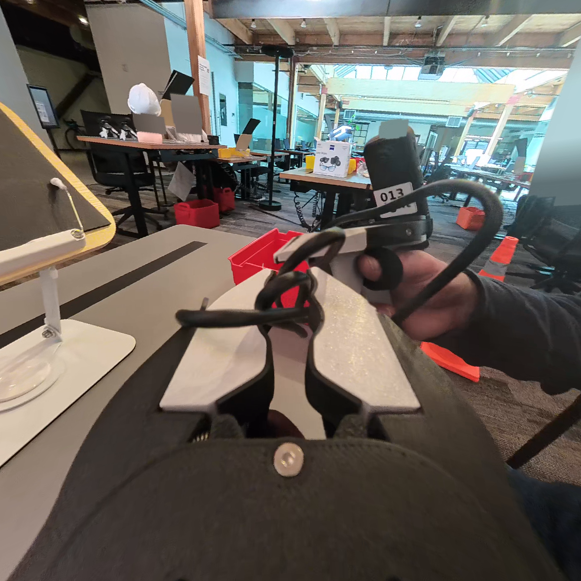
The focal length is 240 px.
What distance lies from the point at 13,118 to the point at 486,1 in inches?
181.21

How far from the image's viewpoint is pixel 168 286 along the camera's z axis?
20.95 inches

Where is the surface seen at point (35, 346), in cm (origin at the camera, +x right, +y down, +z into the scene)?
(-36.7, 8.1, 35.1)

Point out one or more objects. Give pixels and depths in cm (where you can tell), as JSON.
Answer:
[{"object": "red bin", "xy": [251, 260]}, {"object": "grey table", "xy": [151, 270], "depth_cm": 58.3}]

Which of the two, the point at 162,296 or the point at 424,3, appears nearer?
the point at 162,296

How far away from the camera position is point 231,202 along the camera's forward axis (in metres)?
3.523

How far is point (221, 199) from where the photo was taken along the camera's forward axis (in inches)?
134.81

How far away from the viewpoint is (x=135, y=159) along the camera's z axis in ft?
8.694

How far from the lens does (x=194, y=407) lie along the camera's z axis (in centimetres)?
6.2

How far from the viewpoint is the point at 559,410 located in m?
1.175

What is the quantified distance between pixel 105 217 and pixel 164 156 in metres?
2.217

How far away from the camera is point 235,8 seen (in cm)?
342.2

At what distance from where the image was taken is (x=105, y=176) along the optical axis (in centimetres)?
237.5

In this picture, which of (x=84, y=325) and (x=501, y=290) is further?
(x=84, y=325)

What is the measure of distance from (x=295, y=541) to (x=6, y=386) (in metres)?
0.435

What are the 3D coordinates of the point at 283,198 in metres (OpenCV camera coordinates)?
(-0.142, -1.848, 4.874)

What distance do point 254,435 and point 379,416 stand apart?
0.834ft

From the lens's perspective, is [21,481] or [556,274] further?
[556,274]
